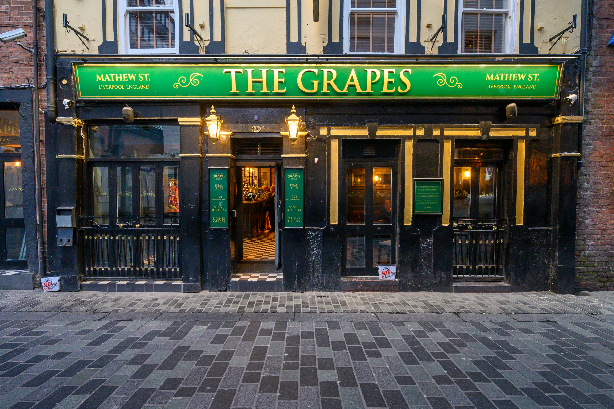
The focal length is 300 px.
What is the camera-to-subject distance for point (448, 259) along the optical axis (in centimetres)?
622

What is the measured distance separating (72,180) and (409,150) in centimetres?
699

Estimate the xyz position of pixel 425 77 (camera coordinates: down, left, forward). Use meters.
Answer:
(-2.51, -2.36, 5.93)

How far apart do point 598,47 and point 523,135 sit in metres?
2.40

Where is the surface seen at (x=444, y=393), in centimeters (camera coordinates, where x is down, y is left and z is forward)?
(192, -140, 304)

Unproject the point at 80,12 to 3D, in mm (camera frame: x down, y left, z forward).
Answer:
(-3950, 4667, 6168)

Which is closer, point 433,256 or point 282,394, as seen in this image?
point 282,394

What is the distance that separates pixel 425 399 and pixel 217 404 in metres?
2.03

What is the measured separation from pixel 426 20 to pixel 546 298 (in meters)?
5.99

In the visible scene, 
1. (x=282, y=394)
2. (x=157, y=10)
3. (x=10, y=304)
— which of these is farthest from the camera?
(x=157, y=10)

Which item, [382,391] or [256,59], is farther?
[256,59]

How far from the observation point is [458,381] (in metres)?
3.25

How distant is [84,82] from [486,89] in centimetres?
809

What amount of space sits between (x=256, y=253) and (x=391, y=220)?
13.3ft

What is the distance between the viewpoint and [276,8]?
6.06m

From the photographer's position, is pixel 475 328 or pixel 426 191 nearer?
pixel 475 328

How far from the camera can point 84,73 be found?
6.01 meters

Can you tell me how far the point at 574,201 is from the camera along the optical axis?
20.0ft

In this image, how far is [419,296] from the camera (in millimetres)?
5957

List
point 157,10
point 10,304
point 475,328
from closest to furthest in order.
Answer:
point 475,328 → point 10,304 → point 157,10

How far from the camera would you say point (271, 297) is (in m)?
5.84

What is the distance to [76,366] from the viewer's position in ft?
11.5

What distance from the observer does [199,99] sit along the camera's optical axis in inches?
237
